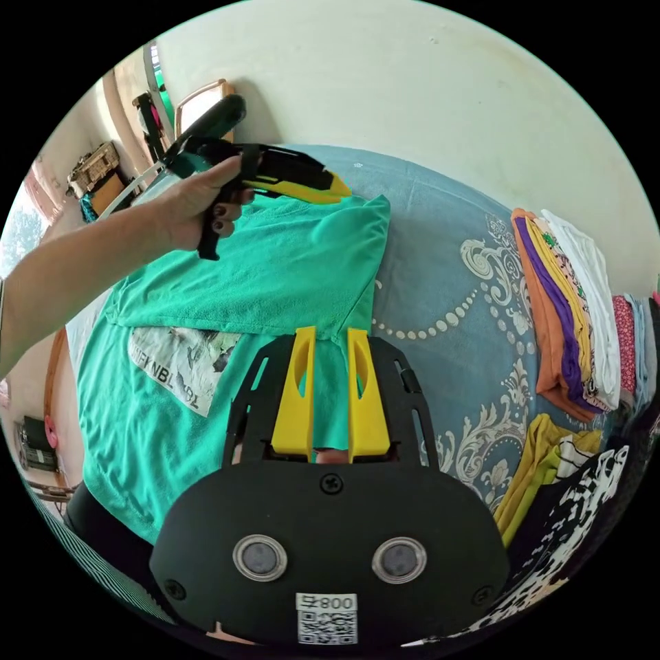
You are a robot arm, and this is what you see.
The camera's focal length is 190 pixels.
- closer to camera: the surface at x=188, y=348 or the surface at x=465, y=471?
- The surface at x=465, y=471
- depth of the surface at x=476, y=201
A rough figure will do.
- 330 mm
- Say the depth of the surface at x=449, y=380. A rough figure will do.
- 201 mm
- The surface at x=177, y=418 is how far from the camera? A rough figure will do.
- 185 mm
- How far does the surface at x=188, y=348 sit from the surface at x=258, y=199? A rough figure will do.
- 315 mm
